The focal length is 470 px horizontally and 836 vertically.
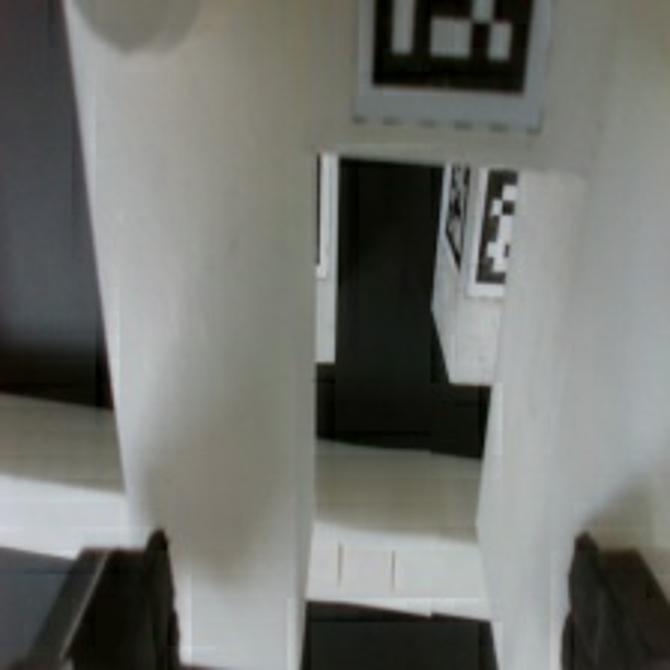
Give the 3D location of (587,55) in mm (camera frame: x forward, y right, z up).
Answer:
(64, 33, 21)

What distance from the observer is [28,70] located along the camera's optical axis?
167 millimetres

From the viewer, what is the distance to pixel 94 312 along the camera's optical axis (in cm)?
19.2

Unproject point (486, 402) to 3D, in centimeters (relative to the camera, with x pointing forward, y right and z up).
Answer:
(19.1, 5.9, -1.7)

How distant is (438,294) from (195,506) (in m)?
0.108

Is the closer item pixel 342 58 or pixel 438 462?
pixel 342 58

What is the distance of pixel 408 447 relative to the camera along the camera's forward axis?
0.650 ft

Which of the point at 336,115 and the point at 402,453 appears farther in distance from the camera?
the point at 402,453

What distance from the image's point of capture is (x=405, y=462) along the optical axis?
195 mm

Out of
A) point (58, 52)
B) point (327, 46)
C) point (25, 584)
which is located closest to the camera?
point (327, 46)

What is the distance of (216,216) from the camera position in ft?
0.241

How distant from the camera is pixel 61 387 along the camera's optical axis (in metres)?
0.202

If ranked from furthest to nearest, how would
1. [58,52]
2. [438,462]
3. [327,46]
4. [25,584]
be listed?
[25,584] > [438,462] > [58,52] > [327,46]

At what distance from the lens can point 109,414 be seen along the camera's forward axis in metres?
0.200

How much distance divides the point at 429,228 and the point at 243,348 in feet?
0.358

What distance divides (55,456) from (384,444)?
5.24 inches

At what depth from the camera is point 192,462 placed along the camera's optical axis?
8.8 cm

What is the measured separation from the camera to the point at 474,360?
15.1 cm

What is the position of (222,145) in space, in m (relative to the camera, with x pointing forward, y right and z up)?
(0.070, -0.017, 0.015)

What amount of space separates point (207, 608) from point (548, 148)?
0.260 feet

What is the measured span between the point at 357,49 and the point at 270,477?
0.150 ft

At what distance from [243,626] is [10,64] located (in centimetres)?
14.7

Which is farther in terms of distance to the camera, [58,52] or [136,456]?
[58,52]
